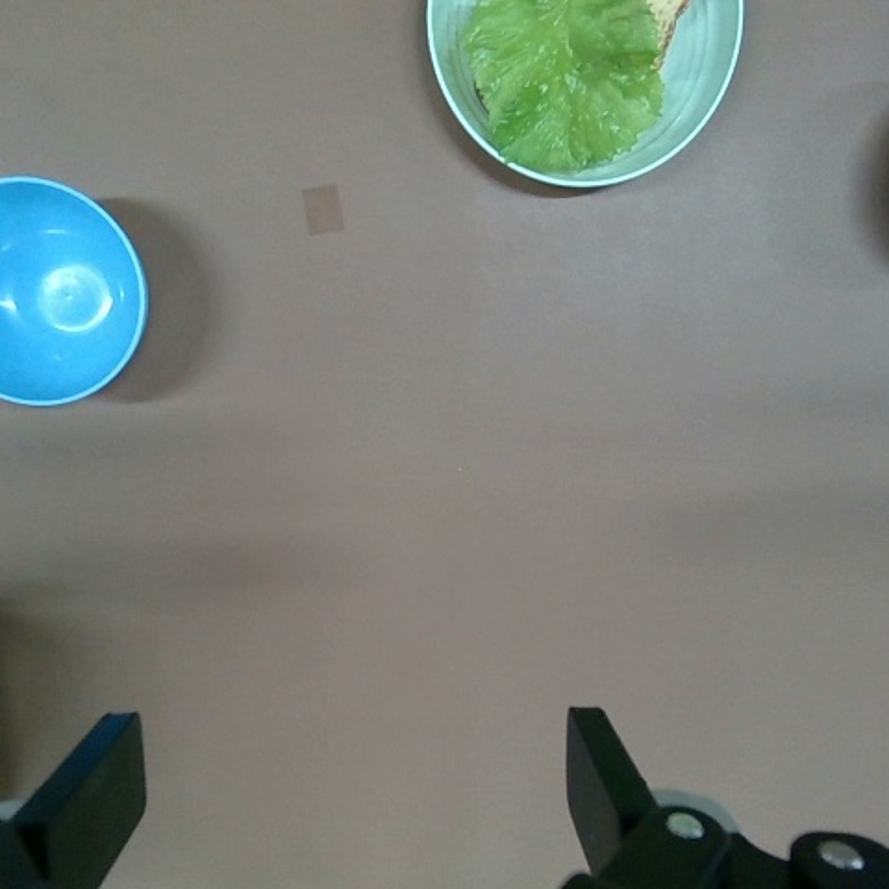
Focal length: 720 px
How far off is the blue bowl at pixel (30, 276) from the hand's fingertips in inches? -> 16.7 in
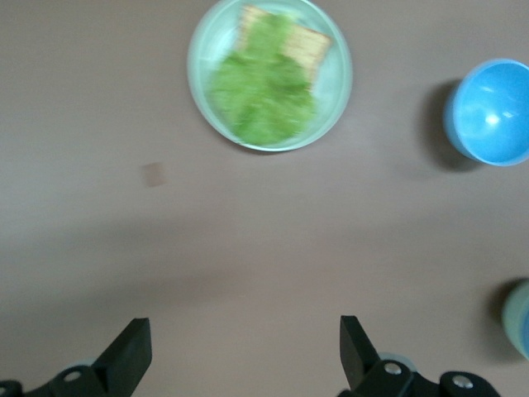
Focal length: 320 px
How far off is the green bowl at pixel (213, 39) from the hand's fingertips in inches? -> 14.0 in
